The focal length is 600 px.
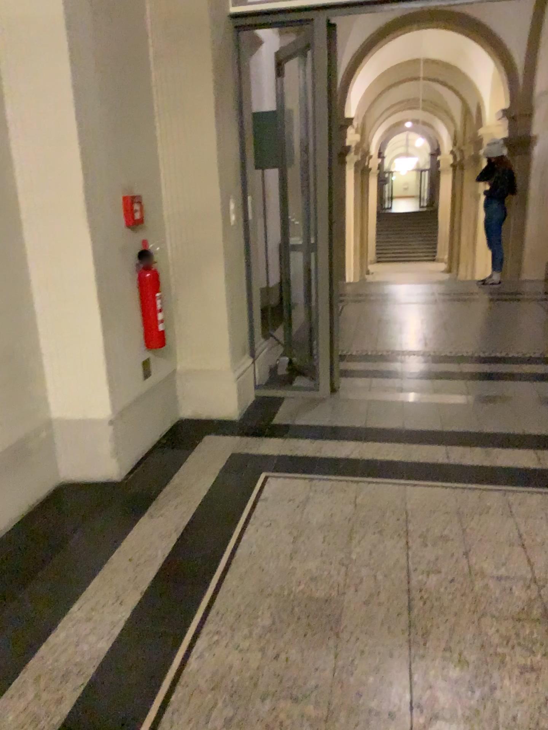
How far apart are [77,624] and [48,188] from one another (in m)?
1.65

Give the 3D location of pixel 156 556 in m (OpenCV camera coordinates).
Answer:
(-0.41, 0.71, 2.15)

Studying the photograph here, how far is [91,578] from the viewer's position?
79.9 inches

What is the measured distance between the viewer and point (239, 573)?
80.6 inches

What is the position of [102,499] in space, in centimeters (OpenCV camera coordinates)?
(-73, 61, 258)

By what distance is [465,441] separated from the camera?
3.02m

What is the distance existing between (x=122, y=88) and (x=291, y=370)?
2180 mm

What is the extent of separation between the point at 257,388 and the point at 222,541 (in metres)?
1.83

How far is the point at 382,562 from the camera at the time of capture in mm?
2076

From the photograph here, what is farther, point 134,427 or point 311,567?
point 134,427

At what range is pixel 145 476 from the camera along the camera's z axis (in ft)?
9.15

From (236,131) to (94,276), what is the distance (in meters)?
1.36

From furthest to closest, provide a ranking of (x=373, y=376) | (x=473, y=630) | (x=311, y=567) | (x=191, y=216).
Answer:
1. (x=373, y=376)
2. (x=191, y=216)
3. (x=311, y=567)
4. (x=473, y=630)

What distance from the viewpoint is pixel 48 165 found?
243 centimetres

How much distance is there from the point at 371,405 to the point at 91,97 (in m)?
2.21

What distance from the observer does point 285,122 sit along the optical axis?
14.3 ft

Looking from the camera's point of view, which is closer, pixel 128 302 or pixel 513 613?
pixel 513 613

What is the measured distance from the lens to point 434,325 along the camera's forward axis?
4957 mm

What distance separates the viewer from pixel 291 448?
120 inches

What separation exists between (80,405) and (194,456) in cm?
61

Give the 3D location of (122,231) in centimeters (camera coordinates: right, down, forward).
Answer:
(-69, -58, 277)

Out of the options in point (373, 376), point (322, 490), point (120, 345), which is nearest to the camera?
point (322, 490)

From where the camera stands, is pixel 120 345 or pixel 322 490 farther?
pixel 120 345
